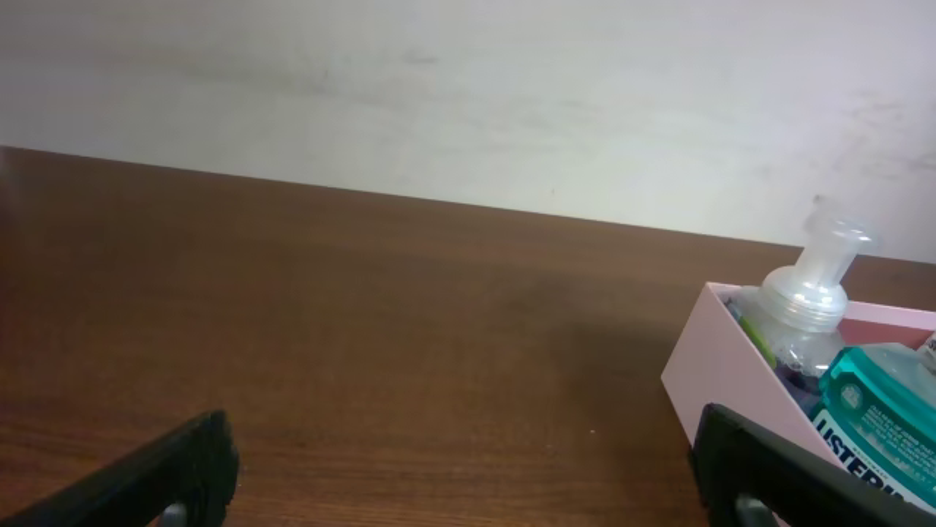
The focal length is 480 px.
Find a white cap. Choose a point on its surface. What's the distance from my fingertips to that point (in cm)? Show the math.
Where the fingertips would meet: pixel (464, 432), depth ≈ 9.5 cm
White cap: pixel (800, 294), depth ≈ 26.6 cm
Ahead = object depth - fingertip depth = 26.6 - 9.5 = 17.1 cm
Right of the fingertips ≈ 18.8 cm
Down from the fingertips ≈ -1.7 cm
Distance = √(ahead² + right² + down²) = √(17.1² + 18.8² + (-1.7)²) = 25.5 cm
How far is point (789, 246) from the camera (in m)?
0.659
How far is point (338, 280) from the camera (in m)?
0.439
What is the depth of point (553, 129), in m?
0.585
